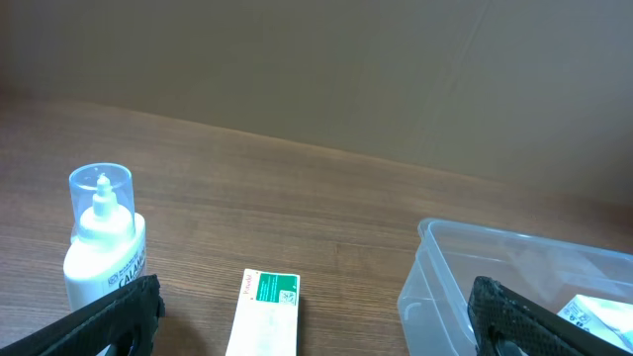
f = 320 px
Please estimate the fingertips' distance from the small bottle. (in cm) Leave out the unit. 15.4
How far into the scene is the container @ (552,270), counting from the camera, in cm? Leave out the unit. 31.8
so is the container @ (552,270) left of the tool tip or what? no
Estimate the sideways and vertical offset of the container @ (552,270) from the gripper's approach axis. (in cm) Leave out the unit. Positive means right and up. 23.5, -15.0
